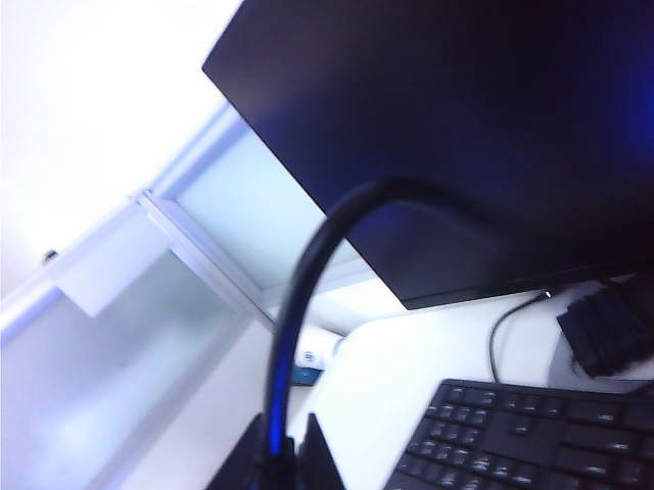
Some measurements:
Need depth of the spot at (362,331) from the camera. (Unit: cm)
72.8 cm

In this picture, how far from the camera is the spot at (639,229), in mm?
306 mm

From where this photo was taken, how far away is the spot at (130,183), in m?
0.914 m

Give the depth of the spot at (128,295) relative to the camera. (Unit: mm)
787 mm

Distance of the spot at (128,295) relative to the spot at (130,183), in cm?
24.8 cm

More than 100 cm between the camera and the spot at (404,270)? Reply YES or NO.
NO

